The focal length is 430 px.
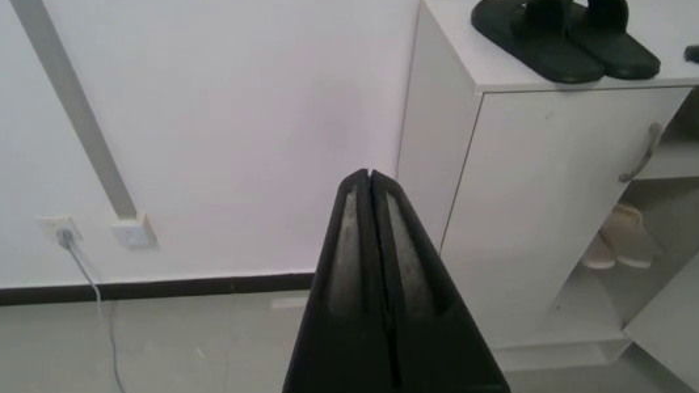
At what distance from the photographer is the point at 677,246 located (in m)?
0.773

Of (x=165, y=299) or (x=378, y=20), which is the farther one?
(x=165, y=299)

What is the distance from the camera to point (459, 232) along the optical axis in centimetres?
58.9

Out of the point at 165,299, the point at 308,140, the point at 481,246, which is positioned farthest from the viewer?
the point at 165,299

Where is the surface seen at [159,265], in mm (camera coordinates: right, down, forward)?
(-447, 161, 967)

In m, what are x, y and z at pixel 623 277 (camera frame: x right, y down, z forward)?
(0.571, 0.169, 0.903)

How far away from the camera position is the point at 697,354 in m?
0.773

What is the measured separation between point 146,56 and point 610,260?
87.2 centimetres

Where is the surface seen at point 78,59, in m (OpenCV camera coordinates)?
(-0.414, -0.209, 0.626)

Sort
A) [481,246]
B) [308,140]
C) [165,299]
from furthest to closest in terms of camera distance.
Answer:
1. [165,299]
2. [308,140]
3. [481,246]

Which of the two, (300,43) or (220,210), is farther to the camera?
(220,210)

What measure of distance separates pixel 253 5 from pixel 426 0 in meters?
0.249

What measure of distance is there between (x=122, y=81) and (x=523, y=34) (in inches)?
22.98

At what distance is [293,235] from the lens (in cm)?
95.4

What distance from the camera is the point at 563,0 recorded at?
496 mm

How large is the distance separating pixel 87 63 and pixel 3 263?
1.892ft

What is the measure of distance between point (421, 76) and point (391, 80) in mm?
94

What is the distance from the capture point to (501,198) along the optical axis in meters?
0.554

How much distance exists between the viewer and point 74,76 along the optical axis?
640mm

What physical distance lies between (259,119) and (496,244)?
1.439 feet

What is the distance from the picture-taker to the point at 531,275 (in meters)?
0.702

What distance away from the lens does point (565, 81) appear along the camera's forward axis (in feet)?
1.441

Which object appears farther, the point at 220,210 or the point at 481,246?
the point at 220,210
